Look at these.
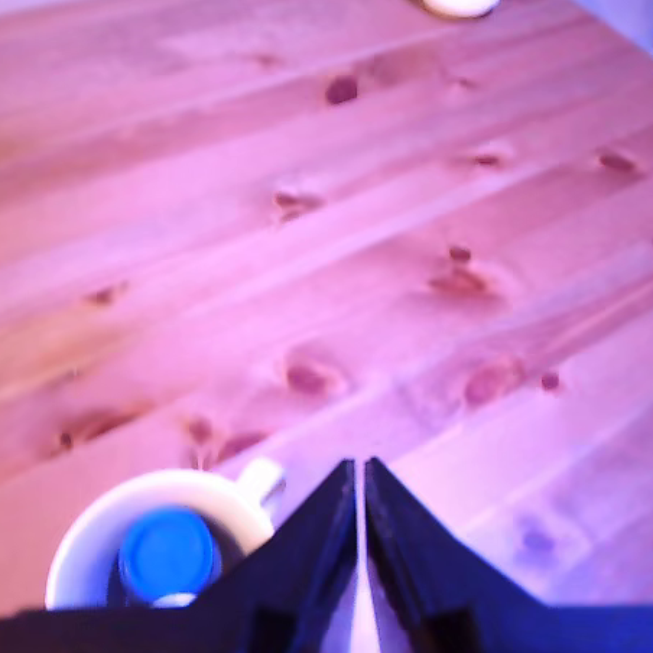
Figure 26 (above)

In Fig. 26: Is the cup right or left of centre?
left
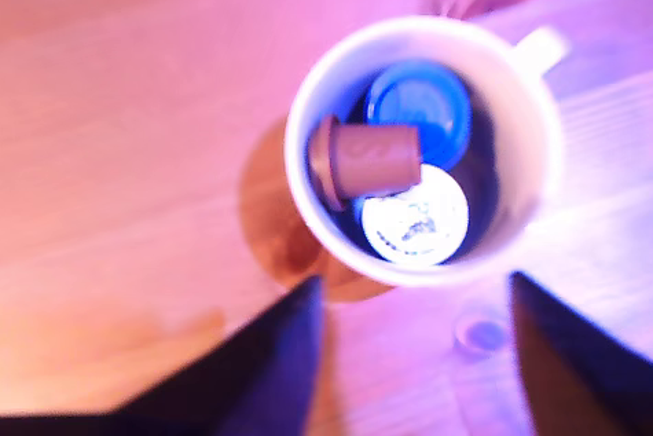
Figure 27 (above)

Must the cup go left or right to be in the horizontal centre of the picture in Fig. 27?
left
